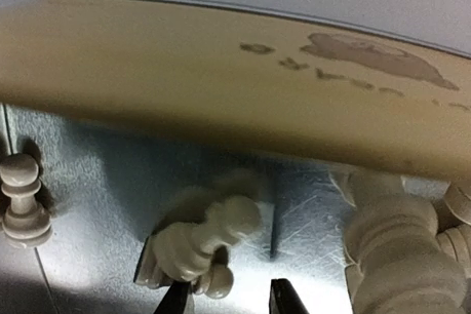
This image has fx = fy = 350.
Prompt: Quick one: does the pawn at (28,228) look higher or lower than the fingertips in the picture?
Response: higher

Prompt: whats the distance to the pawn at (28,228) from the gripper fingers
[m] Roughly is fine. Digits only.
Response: 0.06

